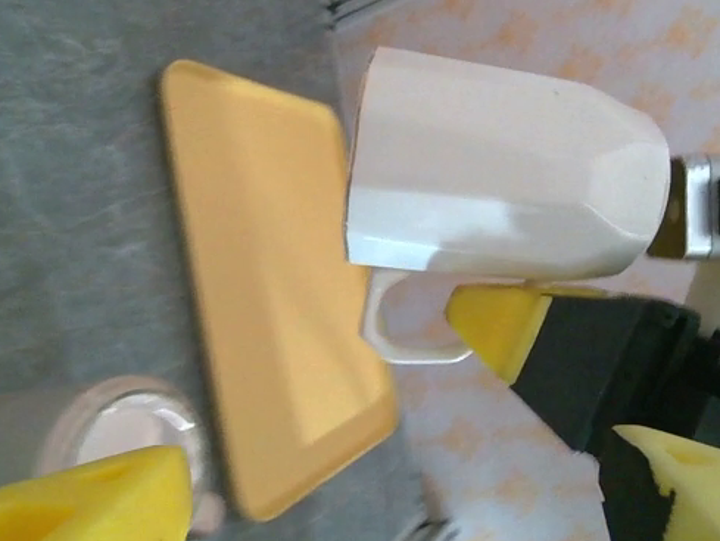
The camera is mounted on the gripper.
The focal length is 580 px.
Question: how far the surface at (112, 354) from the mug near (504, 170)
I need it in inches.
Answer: 12.0

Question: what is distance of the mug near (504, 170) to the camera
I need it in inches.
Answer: 7.4

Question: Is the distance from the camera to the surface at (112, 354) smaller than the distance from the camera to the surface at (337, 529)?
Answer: yes

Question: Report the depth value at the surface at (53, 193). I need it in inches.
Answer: 14.7

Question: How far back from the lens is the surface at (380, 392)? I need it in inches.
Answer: 26.4

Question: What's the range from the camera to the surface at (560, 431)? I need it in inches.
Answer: 8.1

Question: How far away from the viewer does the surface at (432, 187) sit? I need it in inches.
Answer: 7.5

